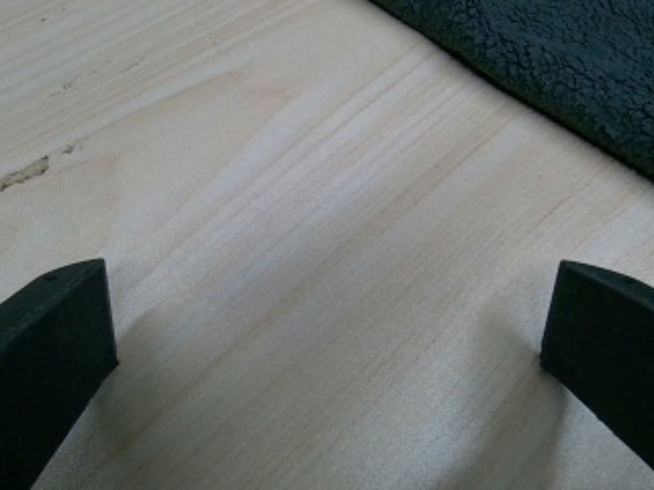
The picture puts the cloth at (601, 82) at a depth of 5 inches.
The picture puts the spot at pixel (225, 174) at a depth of 5 inches.
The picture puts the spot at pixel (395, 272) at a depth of 4 inches.
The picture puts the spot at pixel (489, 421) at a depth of 4 inches.
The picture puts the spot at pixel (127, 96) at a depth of 5 inches.
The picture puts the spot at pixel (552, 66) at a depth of 5 inches.
